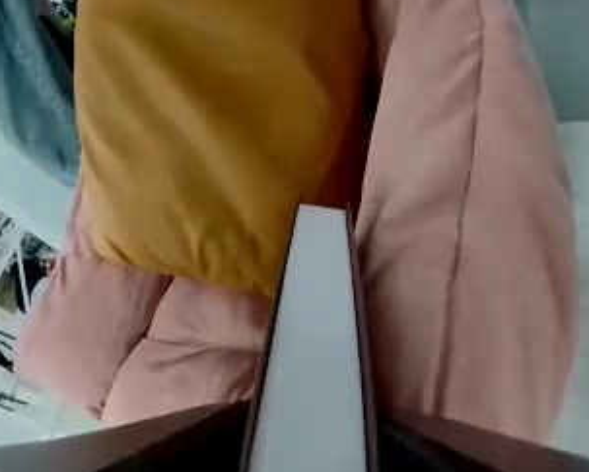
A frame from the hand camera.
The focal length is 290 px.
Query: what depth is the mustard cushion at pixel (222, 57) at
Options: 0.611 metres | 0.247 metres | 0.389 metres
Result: 0.247 metres
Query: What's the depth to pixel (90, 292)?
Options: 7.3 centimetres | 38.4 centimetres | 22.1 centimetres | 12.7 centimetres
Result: 38.4 centimetres
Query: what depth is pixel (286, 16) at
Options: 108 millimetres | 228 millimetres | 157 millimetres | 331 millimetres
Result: 228 millimetres
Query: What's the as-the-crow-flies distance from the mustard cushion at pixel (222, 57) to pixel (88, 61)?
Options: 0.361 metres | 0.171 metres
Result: 0.171 metres
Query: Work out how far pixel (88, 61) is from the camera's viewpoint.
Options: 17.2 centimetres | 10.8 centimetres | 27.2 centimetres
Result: 27.2 centimetres
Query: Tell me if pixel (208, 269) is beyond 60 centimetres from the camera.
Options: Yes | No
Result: No
